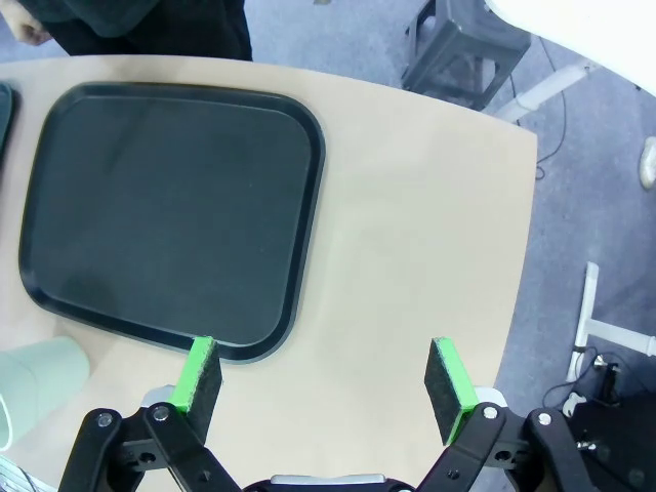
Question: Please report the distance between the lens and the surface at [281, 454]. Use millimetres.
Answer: Roughly 369 mm.

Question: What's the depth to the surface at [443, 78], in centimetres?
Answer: Approximately 125.9 cm.

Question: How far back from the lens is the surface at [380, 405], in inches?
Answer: 14.6 in or so.

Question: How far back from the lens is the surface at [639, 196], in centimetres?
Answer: The camera is 137.4 cm from the surface at [639, 196].

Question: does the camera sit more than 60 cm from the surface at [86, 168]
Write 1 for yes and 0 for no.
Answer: 0

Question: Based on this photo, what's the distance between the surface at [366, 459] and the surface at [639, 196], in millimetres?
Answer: About 1884 mm.

